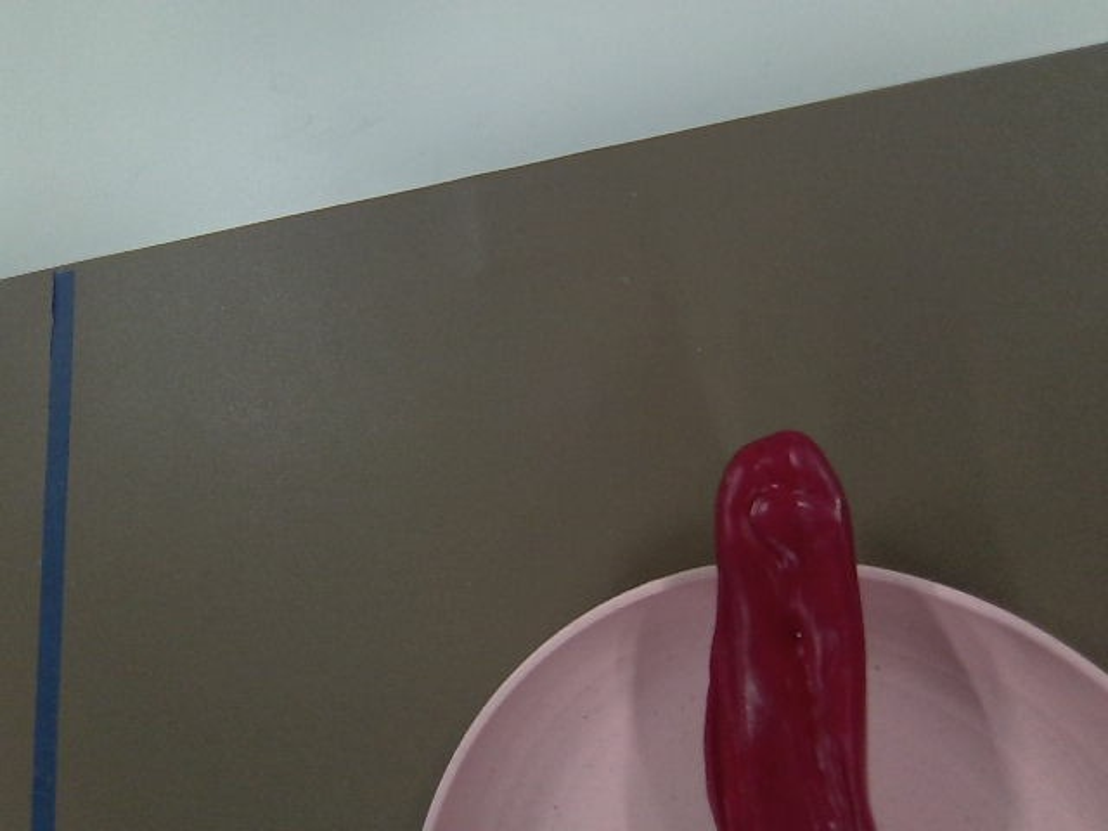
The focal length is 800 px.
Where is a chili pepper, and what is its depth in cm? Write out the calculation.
Location: (788, 643)
Endpoints: (713, 637), (862, 629)
Apparent size = √((862 − 713)² + (637 − 629)²) = 149 px
Real size ≈ 3.2 cm
Depth = focal length × real size ÷ apparent size = 800 × 3.2 ÷ 149 = 17.2 cm
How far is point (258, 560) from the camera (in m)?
0.274
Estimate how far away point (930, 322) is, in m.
0.229
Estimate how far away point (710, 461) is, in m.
0.239
